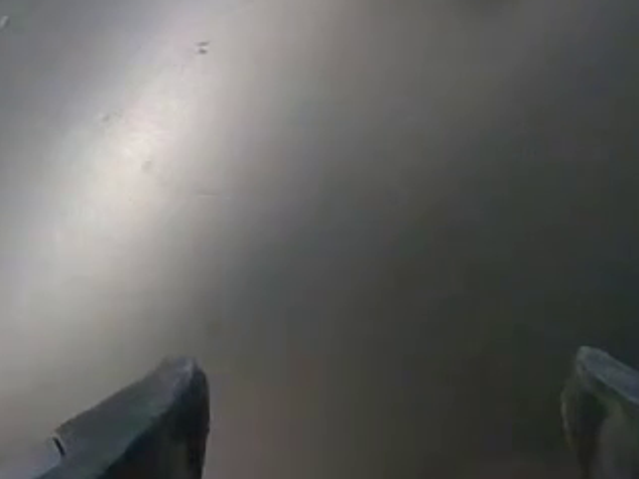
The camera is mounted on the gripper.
[request] how far away is the point at [263, 292] from the camera in this shot
I need it in centimeters.
[reply] 26.9
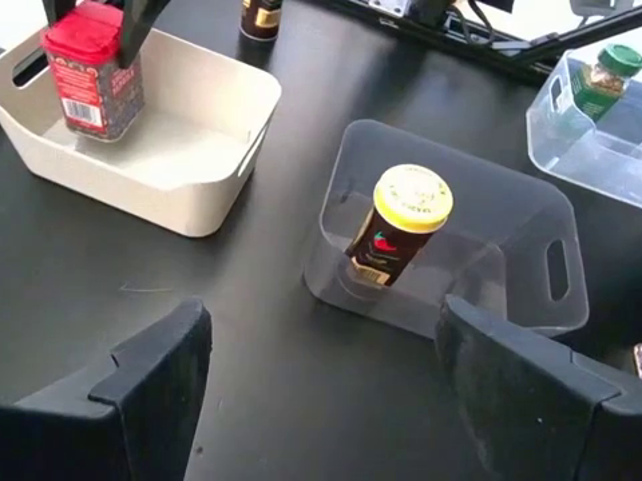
[request] how far away is the point at [300, 156] from the camera in this shot
I need it in centimeters.
[reply] 44.8
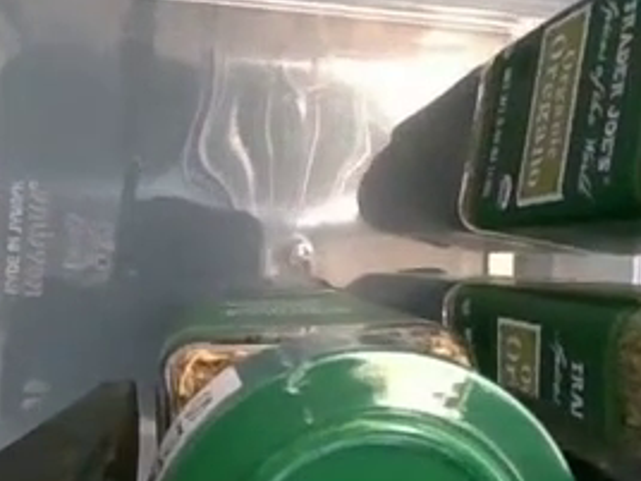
[request] how far away is the point at [187, 276] from the camera in this shot
I need it in centimeters.
[reply] 18.4
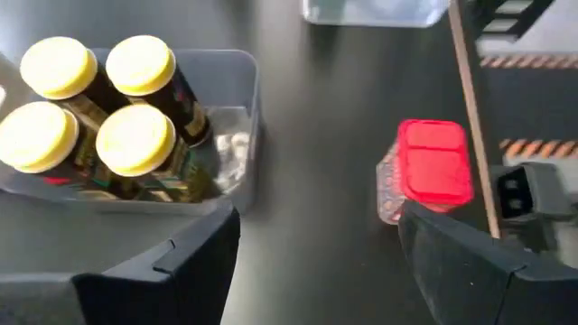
[request] how far away is the tin located at [433, 162] from the camera in this shot
I need it in centimeters.
[reply] 20.9
